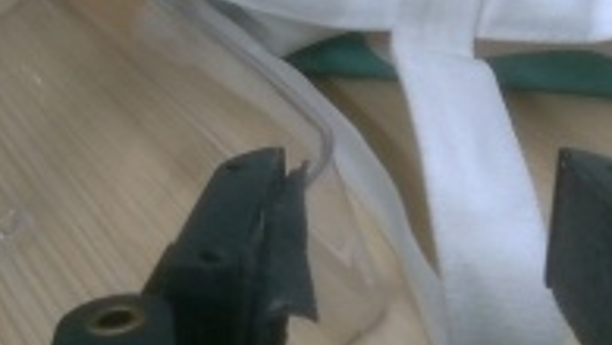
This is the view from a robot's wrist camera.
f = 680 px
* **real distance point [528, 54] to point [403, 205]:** 6.4 centimeters.
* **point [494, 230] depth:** 14.4 centimeters.
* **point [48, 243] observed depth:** 25.2 centimeters.
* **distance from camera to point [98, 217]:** 25.1 centimeters.
